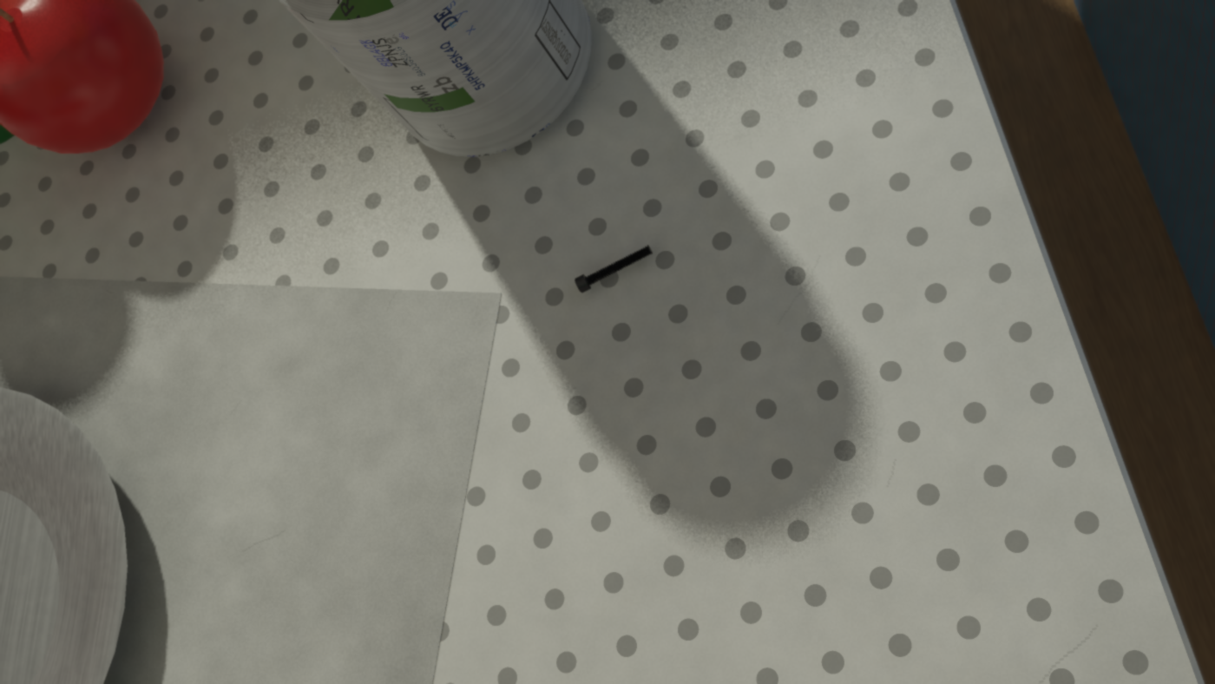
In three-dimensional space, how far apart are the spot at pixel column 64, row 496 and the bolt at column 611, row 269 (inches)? Just about 9.4 inches.
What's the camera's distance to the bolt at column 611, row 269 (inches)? It's about 20.1 inches away.
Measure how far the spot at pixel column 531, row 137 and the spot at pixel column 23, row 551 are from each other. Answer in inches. 10.4 inches or so.
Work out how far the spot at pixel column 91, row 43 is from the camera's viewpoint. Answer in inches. About 21.9 inches.
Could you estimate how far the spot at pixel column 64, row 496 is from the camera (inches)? It's 21.6 inches away.
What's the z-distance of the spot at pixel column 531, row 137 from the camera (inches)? It's 21.2 inches away.
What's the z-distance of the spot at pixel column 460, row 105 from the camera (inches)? I'd say 19.9 inches.
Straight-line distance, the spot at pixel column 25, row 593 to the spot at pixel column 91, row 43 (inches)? Around 8.7 inches, point to point.
